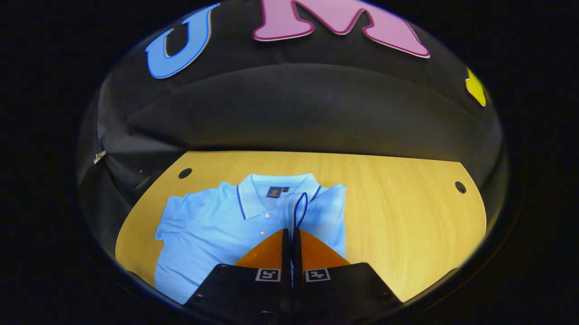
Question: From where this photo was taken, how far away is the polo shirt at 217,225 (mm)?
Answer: 224 millimeters.

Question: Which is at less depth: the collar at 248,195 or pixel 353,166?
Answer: The collar at 248,195.

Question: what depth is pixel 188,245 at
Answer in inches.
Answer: 7.1 inches.

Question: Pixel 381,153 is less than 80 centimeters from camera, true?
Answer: Yes.

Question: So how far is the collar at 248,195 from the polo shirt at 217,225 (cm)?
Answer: 9.6 centimeters.

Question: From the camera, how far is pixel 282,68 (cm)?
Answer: 20.9 centimeters.

